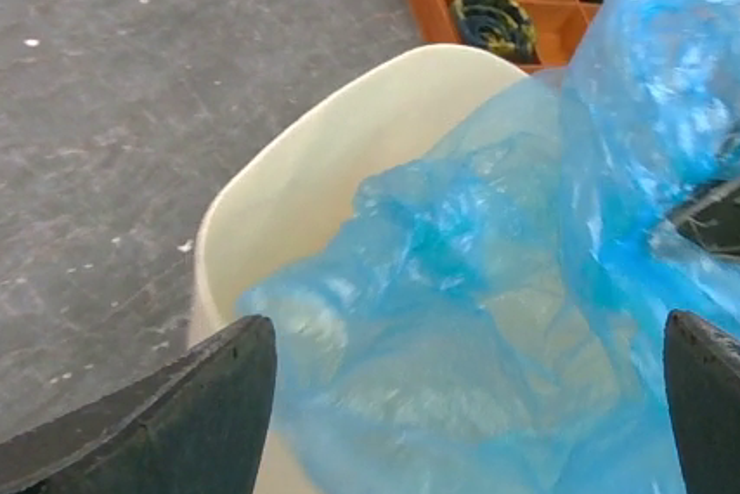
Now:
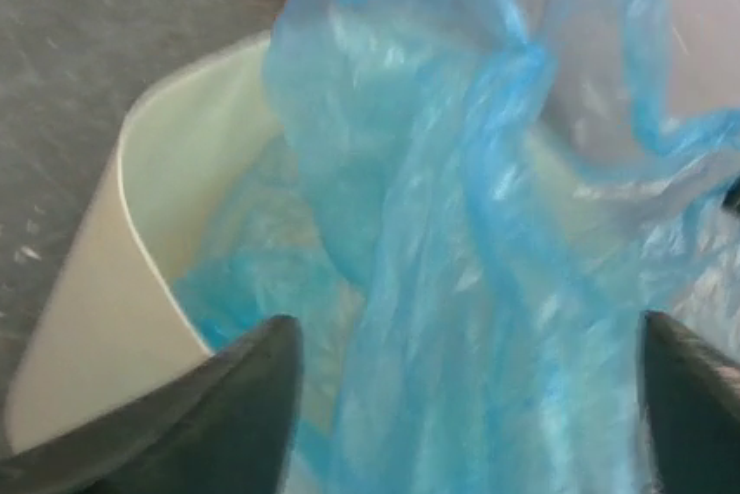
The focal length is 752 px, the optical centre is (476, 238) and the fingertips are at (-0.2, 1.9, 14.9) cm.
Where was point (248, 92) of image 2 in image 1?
[382, 104]
